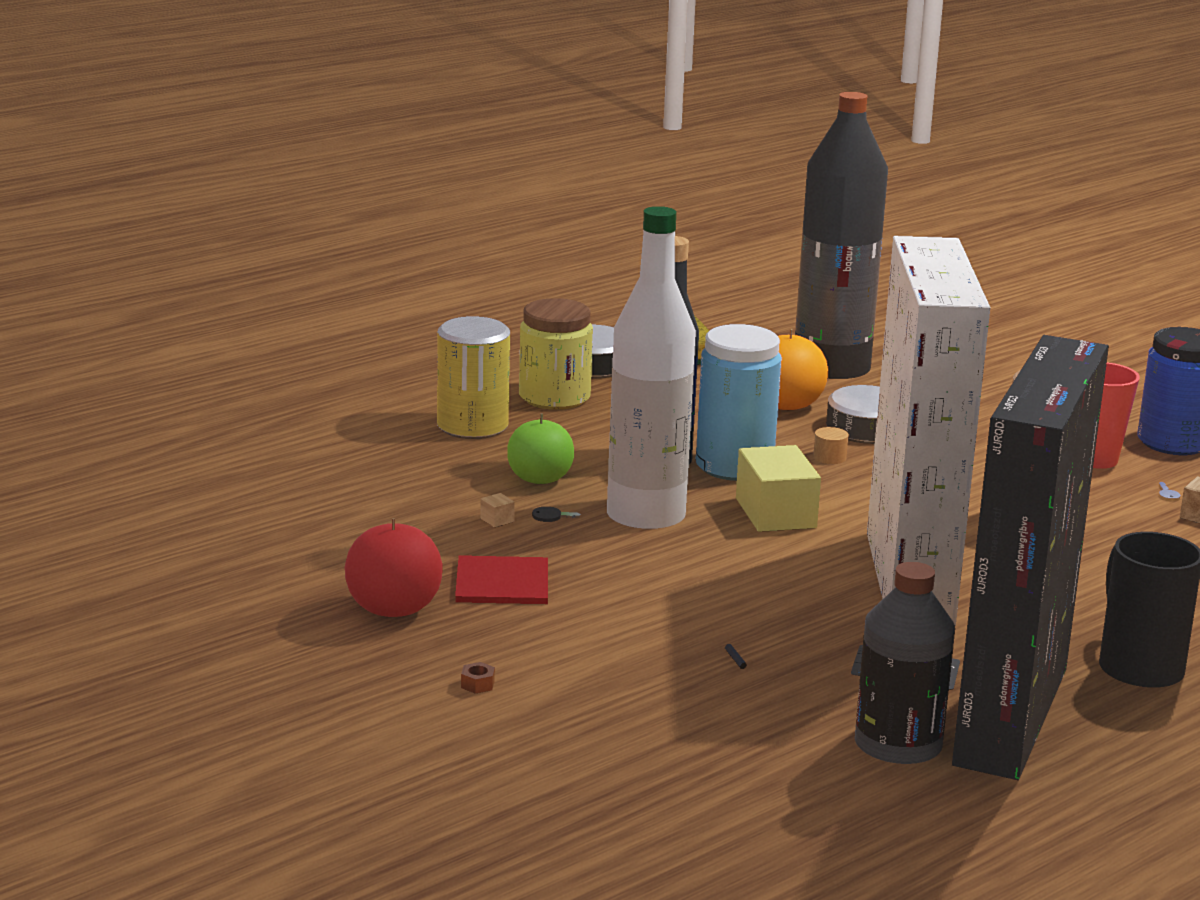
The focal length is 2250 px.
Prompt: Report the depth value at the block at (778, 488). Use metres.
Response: 2.11 meters

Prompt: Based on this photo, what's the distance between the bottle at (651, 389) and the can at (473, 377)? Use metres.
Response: 0.27 meters

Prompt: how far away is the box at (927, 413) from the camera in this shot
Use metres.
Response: 1.89 meters

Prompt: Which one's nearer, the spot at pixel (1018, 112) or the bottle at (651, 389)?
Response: the bottle at (651, 389)

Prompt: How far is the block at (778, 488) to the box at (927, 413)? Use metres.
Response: 0.26 meters

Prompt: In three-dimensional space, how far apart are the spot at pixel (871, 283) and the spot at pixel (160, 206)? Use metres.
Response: 1.04 meters

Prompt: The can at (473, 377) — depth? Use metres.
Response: 2.28 meters

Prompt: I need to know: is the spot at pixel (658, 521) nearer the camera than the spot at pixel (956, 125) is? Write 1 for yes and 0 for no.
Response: 1

